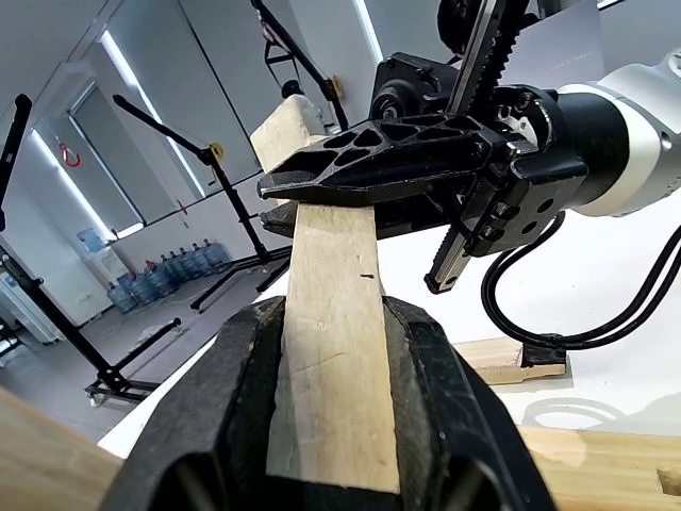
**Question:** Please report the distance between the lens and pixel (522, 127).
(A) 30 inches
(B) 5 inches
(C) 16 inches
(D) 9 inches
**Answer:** B

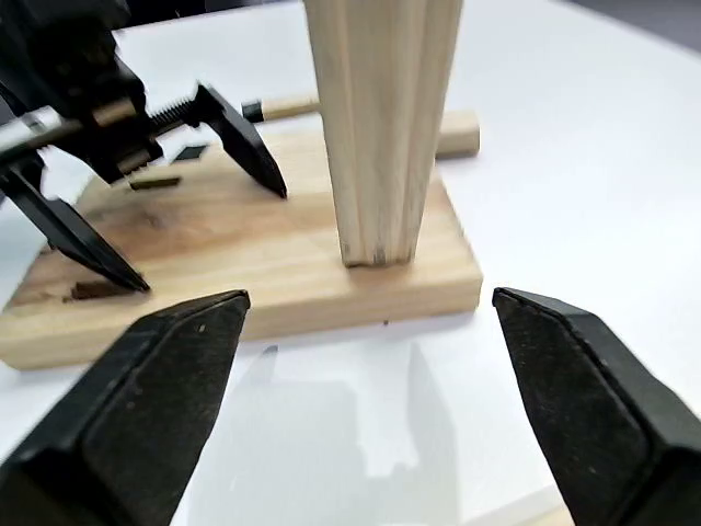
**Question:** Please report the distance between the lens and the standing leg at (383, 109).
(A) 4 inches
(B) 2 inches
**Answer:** A

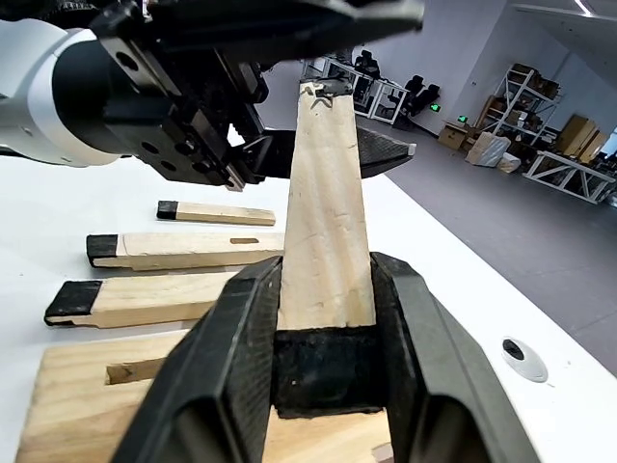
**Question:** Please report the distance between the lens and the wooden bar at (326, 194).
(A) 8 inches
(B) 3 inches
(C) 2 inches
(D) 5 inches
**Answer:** D

